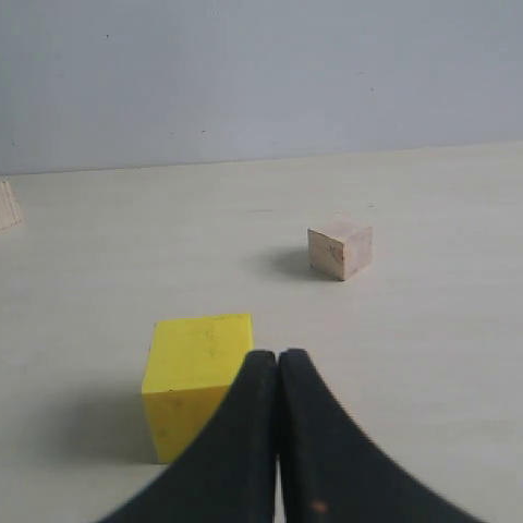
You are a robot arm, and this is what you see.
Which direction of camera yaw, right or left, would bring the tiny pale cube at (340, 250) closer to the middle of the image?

Right

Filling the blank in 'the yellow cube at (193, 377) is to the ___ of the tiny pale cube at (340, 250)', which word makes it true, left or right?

Left

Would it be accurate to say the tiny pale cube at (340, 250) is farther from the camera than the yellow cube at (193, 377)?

Yes

